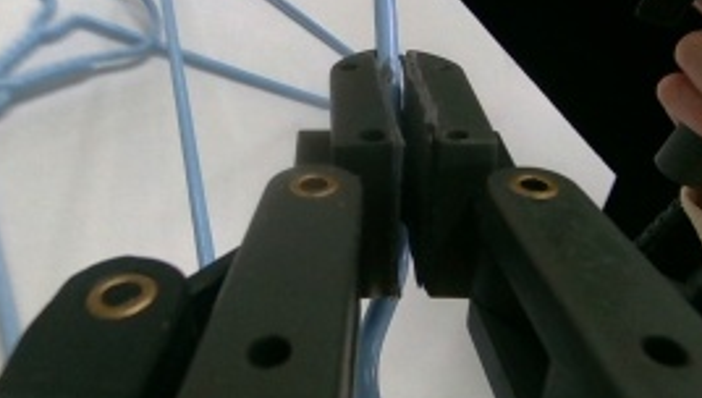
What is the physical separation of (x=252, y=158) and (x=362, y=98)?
0.542ft

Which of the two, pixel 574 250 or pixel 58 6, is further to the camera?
pixel 58 6

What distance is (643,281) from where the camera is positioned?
2.46 inches

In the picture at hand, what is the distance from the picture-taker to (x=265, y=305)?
6.0cm

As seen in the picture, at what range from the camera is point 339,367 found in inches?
2.10

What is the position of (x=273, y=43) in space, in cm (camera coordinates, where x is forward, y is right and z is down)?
(30.6, -4.2, -8.5)

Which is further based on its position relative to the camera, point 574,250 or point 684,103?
point 684,103

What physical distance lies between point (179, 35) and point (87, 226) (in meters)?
0.111

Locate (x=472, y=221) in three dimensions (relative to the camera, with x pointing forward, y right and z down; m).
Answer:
(0.089, 0.019, 0.003)

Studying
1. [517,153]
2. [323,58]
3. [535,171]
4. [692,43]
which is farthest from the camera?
[517,153]

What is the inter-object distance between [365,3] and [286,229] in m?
0.335

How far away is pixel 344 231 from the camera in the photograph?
0.072 metres

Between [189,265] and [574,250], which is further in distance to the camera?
[189,265]

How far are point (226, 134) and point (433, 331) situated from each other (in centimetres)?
13.6

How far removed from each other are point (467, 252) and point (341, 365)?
0.043m

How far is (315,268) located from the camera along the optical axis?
65mm

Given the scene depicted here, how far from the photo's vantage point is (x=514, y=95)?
438 millimetres

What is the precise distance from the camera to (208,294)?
0.072 metres

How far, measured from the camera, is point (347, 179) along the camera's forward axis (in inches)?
3.25

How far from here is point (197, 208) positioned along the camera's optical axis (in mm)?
232

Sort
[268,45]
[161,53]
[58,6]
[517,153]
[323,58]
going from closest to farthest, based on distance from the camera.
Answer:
1. [58,6]
2. [161,53]
3. [268,45]
4. [323,58]
5. [517,153]

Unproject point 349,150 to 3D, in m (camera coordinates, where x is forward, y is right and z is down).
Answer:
(0.089, 0.000, -0.008)

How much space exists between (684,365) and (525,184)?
0.034m
